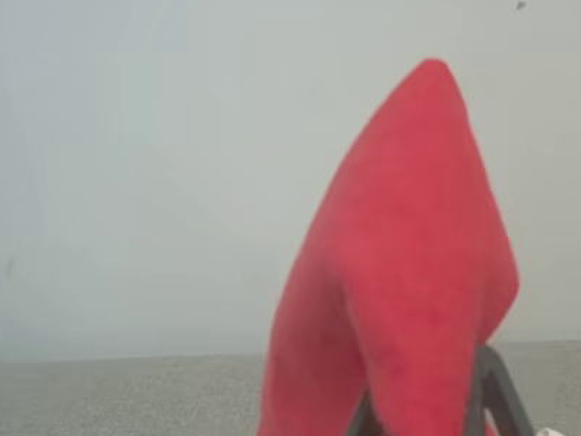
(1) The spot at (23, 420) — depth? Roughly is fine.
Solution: 39 cm.
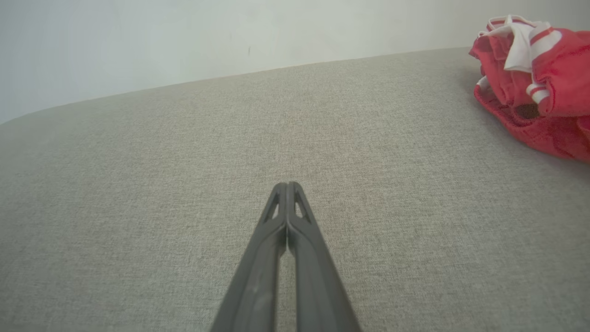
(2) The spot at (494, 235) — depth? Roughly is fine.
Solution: 13 cm.
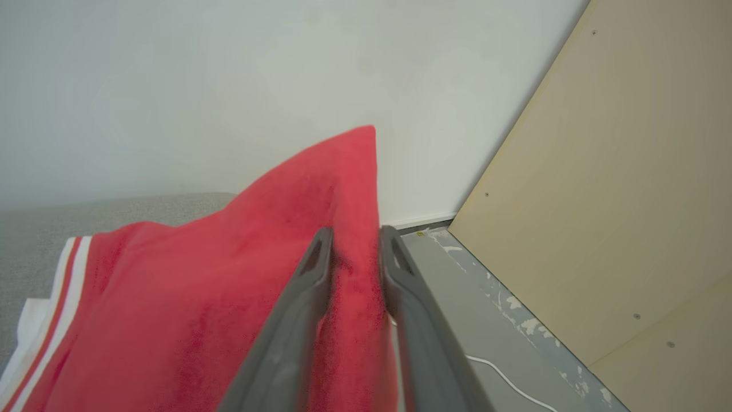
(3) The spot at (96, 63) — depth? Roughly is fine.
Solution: 33 cm.
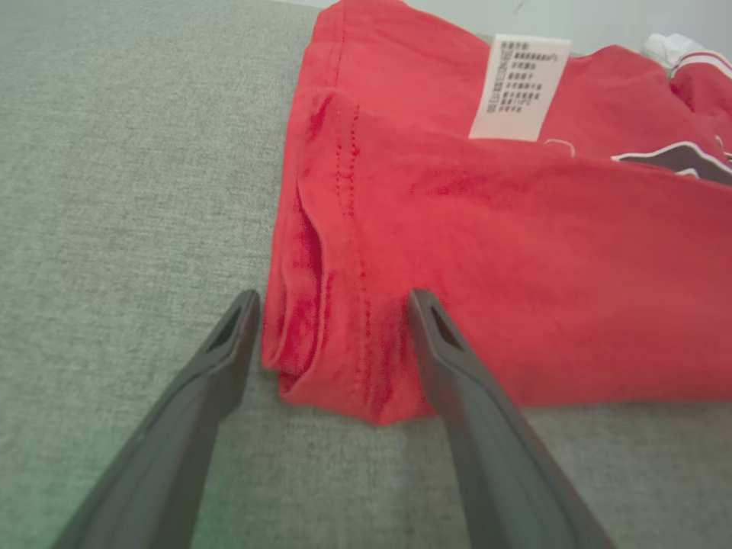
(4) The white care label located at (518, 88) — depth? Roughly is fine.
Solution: 13 cm.
